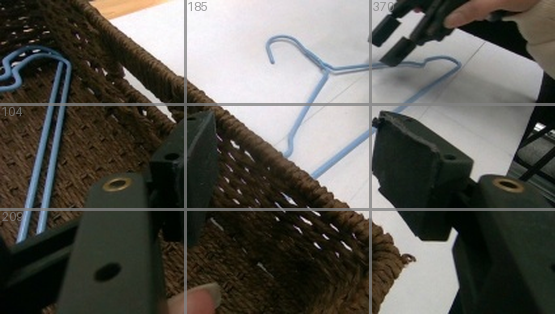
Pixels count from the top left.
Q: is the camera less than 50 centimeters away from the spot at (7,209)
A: yes
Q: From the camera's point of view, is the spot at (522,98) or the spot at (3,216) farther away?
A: the spot at (522,98)
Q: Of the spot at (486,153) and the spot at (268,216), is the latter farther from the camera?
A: no
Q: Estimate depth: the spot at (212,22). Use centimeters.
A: Depth: 40.9 centimeters.
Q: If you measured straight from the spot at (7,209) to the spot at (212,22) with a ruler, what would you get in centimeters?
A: Close to 32.4 centimeters.
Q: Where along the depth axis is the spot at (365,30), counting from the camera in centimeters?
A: It's 45.7 centimeters away.
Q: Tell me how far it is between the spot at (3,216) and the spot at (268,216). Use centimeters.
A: Around 20.3 centimeters.
